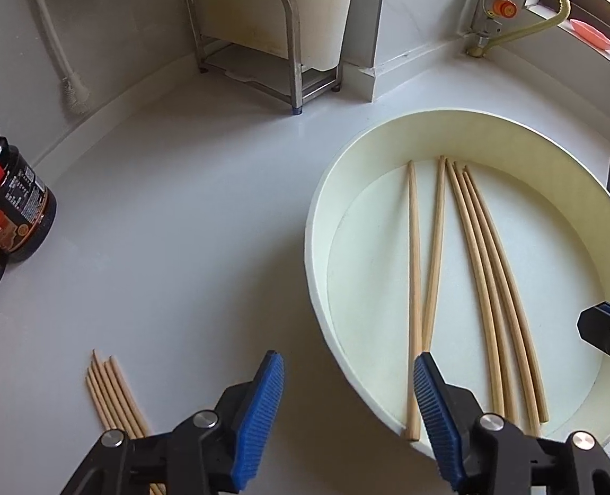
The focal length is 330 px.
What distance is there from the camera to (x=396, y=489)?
174 millimetres

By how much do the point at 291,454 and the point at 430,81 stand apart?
0.485m

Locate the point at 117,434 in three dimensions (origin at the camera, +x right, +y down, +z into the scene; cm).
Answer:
(-5.3, 4.8, 6.7)

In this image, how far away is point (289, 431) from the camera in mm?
201

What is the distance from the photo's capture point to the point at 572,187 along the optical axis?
0.763 feet

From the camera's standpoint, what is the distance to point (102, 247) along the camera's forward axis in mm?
290

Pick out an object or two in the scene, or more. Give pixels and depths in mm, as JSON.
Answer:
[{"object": "round cream basin", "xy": [609, 218], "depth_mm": 201}, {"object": "metal rack", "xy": [293, 44], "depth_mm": 283}]

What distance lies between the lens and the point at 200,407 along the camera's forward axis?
21.2 centimetres

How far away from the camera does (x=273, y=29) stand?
292 millimetres

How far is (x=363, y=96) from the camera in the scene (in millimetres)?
377

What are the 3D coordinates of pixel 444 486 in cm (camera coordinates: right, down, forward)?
(9.5, 17.1, 17.0)

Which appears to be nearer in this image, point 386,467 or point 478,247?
point 386,467

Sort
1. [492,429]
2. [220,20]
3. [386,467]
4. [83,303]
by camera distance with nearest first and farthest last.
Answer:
[492,429] < [386,467] < [83,303] < [220,20]

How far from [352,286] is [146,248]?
196 millimetres

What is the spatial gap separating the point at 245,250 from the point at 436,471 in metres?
0.233

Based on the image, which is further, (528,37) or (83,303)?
(528,37)

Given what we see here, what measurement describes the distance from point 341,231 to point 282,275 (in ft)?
0.194

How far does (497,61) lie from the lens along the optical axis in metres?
0.454
